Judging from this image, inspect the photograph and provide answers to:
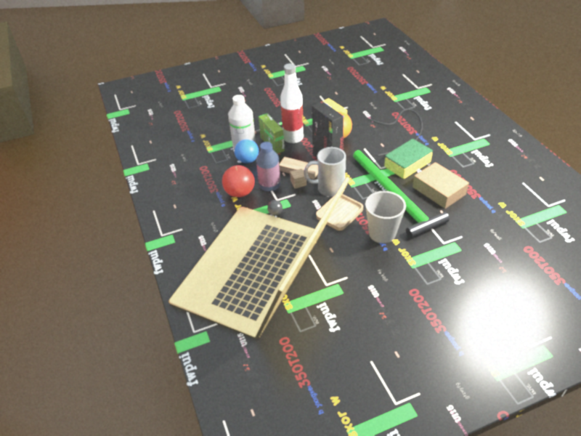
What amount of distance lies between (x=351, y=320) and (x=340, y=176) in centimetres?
40.1

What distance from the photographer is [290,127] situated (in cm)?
156.9

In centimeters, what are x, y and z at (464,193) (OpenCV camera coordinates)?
(44.8, -6.3, 141.0)

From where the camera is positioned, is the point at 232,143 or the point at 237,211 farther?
the point at 232,143

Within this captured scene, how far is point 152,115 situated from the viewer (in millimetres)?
1740

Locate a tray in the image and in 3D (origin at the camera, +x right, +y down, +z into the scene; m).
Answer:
(341, 212), at (0.130, -0.014, 1.387)

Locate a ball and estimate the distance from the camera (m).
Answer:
(274,207), 1.365 m

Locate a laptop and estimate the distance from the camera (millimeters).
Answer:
(248,269), 1252 millimeters

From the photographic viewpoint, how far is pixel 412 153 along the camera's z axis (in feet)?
4.87

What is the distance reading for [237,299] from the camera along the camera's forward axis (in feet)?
3.91

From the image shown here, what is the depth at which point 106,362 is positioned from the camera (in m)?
2.02

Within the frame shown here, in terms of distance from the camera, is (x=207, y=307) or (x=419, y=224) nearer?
(x=207, y=307)

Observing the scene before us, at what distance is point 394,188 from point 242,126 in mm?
453

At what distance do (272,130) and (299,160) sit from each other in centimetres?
11.5

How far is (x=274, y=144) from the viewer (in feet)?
5.09

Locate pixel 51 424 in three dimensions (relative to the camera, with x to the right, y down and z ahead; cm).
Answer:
(-81.5, 70.1, 186.2)

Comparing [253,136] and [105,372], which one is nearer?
[253,136]

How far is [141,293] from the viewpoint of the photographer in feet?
7.37

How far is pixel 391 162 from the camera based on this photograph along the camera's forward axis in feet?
4.84

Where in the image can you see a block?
(295, 165)

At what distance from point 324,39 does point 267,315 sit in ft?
4.37
